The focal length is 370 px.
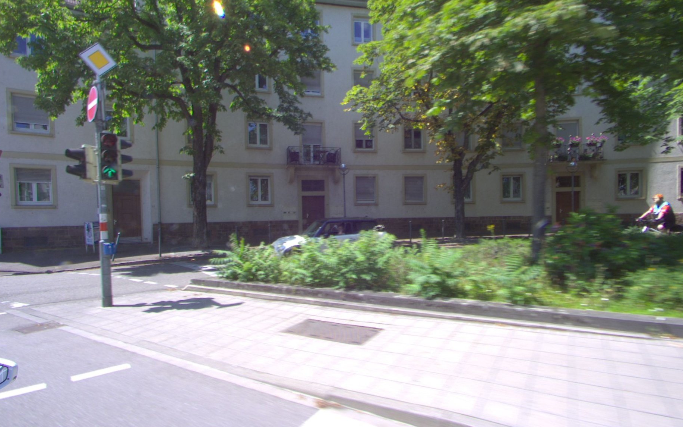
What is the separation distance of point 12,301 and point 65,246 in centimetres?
1094

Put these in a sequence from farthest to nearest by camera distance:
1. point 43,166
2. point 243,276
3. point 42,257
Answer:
point 43,166
point 42,257
point 243,276

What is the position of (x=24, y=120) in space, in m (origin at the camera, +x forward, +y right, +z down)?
(15.70, -13.53, -3.80)

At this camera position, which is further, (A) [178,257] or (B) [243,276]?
(A) [178,257]

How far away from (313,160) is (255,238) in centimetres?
546

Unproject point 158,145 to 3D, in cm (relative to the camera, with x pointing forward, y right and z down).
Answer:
(1818, -904, -324)

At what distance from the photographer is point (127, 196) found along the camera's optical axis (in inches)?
718

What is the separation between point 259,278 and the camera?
7246 millimetres

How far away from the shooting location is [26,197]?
1572 cm

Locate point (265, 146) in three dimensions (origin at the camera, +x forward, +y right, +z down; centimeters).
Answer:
(2058, -427, -363)

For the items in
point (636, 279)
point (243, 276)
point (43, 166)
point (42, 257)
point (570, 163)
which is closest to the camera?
point (636, 279)

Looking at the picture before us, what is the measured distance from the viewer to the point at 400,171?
872 inches

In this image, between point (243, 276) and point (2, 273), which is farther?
point (2, 273)

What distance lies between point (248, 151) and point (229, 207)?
10.3ft

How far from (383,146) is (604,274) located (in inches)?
697

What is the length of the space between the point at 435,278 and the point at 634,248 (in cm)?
287

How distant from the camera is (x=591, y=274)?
5.40 meters

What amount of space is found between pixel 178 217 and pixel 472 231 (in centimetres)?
1673

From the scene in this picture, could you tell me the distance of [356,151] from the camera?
21723mm

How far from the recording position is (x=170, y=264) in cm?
1242

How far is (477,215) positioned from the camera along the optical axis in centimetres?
2235

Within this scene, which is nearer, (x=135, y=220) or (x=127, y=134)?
(x=135, y=220)

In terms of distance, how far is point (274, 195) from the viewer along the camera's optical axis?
20542 millimetres
